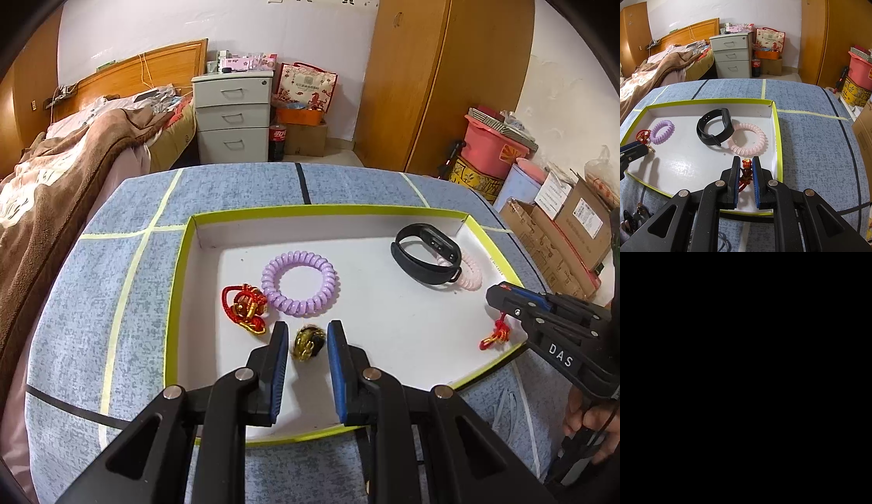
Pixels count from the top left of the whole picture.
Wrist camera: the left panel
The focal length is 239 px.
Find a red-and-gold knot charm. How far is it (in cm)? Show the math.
Pixel: (245, 308)
Endpoints: (223, 309), (266, 309)
Span in the image = 266 - 223 = 43 px
Real span ~ 2.5 cm
Distance from the camera = focal length * real span / span in the image = 239 * 2.5 / 43 = 13.9 cm
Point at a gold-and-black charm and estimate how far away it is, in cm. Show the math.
Pixel: (308, 341)
Endpoints: (304, 360), (314, 324)
Span in the image = sqrt((314 - 304)**2 + (360 - 324)**2) = 37 px
Real span ~ 2.2 cm
Distance from the camera = focal length * real span / span in the image = 239 * 2.2 / 37 = 14.2 cm
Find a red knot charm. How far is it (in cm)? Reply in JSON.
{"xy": [495, 333], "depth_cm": 14.3}
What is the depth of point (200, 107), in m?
0.881
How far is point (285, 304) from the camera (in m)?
0.149
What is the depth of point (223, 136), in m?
1.041
